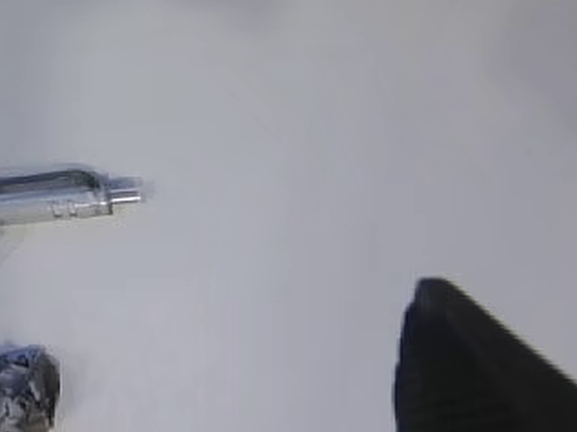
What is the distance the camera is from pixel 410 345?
11.8 cm

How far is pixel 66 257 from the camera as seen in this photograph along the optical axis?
296 millimetres

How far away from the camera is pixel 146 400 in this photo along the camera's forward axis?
30.9 cm

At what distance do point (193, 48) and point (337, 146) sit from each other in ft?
0.196

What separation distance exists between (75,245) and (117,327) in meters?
0.031

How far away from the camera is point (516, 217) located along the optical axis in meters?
0.325

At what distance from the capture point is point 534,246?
1.077ft

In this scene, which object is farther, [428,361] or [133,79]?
[133,79]

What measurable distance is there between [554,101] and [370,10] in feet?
0.237

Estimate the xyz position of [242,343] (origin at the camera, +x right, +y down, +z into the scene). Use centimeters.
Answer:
(-1.6, 4.3, 31.3)

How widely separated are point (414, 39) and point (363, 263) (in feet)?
0.260

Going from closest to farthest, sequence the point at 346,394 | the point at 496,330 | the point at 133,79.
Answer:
1. the point at 496,330
2. the point at 133,79
3. the point at 346,394

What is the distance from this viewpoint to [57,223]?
0.294m

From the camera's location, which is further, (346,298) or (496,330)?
(346,298)

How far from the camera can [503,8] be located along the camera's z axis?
1.029 feet

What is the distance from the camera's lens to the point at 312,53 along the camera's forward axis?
303 millimetres

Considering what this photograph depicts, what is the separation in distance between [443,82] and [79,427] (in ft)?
0.560

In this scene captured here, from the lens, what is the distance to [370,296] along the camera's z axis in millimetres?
319

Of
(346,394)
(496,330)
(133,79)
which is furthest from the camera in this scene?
(346,394)

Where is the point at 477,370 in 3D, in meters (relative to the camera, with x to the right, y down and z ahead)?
(0.019, 0.016, 0.097)

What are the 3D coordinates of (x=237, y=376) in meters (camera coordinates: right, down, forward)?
(-0.018, 0.055, 0.314)

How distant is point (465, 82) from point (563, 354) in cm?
10.2
